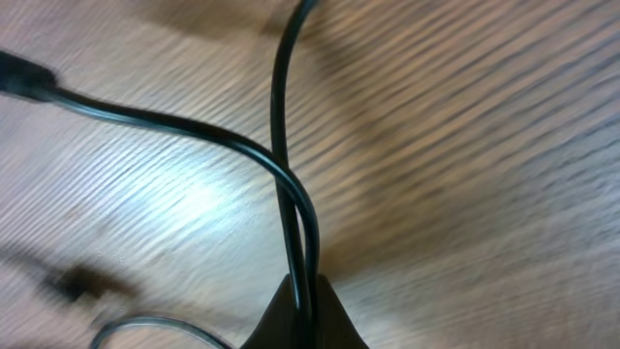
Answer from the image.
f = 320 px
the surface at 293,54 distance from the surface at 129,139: 2.4 inches
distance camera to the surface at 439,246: 3.4 inches
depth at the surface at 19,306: 5.4 inches
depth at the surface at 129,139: 4.0 inches
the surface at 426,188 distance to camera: 3.3 inches
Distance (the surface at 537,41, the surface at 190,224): 4.3 inches
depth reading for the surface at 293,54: 3.3 inches
